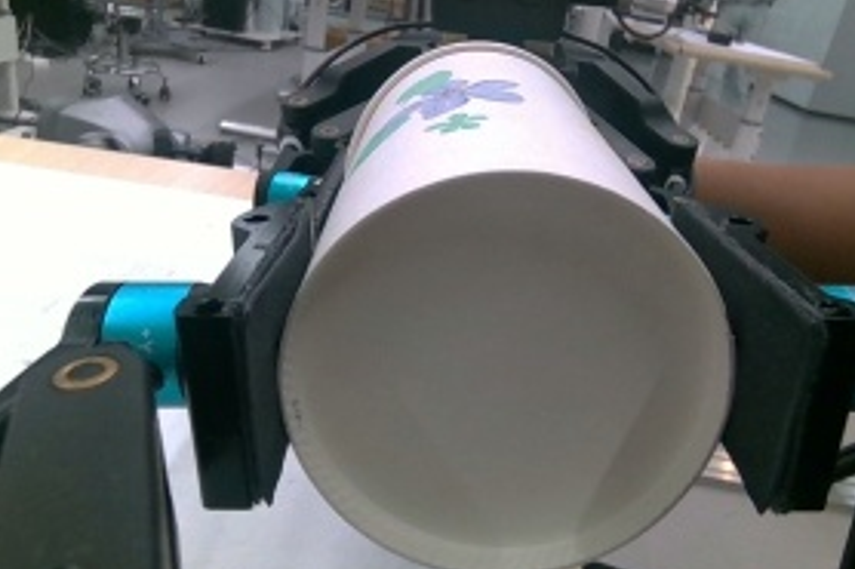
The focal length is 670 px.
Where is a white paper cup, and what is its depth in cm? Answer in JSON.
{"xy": [505, 346], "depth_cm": 7.9}
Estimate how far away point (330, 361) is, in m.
0.08
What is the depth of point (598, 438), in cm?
8.2
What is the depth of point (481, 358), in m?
0.08
